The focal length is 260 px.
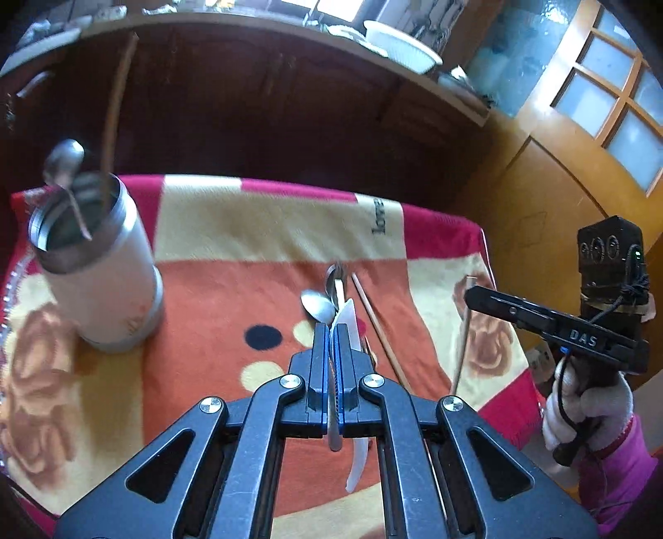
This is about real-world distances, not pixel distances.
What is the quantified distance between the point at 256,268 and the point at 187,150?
0.817 meters

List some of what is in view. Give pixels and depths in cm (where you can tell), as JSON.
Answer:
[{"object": "blanket", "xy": [232, 286], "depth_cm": 25.5}, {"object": "metal spoon", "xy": [317, 305], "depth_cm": 27.9}, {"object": "canister", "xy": [97, 274]}]

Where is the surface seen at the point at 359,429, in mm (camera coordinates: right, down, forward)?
(10, 48, 67)

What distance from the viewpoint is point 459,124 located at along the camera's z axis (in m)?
0.881

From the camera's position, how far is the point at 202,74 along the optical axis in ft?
1.855

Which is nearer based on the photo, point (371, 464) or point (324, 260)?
point (371, 464)

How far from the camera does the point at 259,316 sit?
0.249 m

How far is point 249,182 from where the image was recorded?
0.287m

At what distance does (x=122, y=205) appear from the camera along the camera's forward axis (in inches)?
4.76

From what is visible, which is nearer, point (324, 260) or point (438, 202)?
point (324, 260)

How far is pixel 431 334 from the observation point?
0.320 m

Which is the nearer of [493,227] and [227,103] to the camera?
[227,103]

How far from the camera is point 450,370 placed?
29.1cm

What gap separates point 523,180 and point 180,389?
1203 mm

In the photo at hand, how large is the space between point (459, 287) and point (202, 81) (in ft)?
3.061

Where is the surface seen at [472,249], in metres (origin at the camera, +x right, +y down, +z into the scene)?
(0.287, -0.043, 0.449)

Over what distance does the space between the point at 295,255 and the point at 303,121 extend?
0.737 m

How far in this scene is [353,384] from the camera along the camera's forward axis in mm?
80
